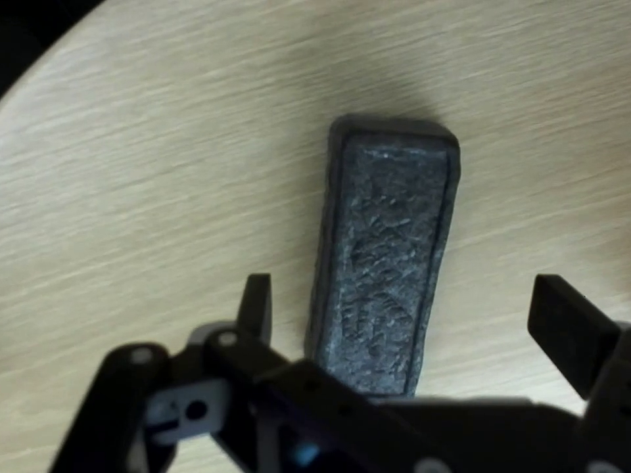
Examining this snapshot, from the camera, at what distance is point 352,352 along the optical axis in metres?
0.21

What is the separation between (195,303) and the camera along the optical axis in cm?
22.8

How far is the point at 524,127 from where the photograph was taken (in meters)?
0.21

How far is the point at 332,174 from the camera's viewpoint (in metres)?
0.19

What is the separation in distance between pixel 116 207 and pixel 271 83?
8.5 cm

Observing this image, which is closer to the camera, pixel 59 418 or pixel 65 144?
pixel 65 144

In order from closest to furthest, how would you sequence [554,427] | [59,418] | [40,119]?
1. [554,427]
2. [40,119]
3. [59,418]

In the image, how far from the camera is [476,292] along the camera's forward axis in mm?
237

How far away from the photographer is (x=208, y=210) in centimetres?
21.2

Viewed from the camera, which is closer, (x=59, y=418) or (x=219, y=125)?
(x=219, y=125)

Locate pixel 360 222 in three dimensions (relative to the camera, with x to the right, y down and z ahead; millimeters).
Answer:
(18, -6, 189)

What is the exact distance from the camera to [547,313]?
0.491ft

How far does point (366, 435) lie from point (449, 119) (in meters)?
0.16

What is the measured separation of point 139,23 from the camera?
0.18m

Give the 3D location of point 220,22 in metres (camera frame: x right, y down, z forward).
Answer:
(-0.037, -0.083, 0.186)

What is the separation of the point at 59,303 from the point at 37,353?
31 millimetres

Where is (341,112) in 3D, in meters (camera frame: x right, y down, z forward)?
(0.011, -0.052, 0.201)

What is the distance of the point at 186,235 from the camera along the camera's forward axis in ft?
0.71

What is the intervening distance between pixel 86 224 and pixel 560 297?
0.19m

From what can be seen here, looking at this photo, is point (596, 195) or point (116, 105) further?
point (596, 195)

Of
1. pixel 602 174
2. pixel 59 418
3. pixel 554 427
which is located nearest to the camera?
pixel 554 427

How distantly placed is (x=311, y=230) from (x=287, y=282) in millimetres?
28

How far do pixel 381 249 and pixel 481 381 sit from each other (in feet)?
0.37
